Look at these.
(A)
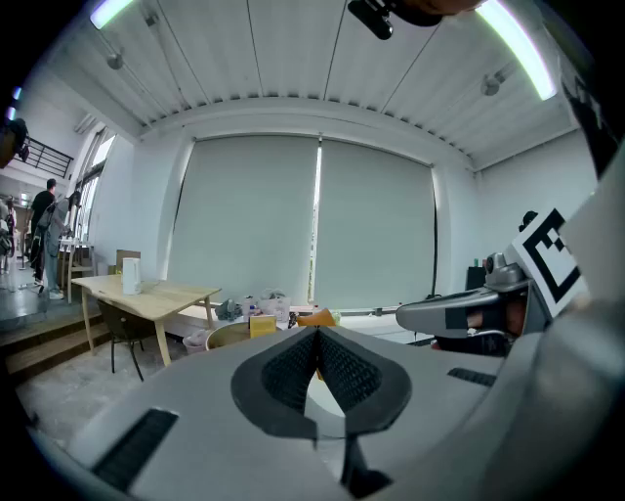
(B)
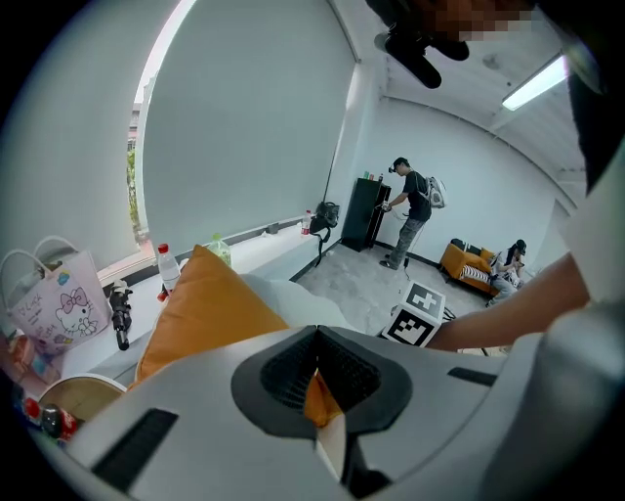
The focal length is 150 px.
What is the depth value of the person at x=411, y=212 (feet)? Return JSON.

{"value_ft": 5.5}

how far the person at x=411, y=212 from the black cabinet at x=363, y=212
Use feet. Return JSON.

{"value_ft": 2.1}

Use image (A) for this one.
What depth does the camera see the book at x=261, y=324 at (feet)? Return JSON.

{"value_ft": 2.7}

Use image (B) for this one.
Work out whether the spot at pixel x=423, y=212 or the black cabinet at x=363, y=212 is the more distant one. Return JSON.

{"value": "black cabinet at x=363, y=212"}

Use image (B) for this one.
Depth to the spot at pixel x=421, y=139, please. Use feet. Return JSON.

{"value_ft": 5.9}

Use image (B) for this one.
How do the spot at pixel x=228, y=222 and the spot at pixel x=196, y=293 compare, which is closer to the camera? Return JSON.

{"value": "spot at pixel x=196, y=293"}

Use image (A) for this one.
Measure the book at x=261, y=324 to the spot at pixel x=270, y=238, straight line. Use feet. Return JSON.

{"value_ft": 3.0}

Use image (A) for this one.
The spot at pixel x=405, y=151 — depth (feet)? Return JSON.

{"value_ft": 5.3}

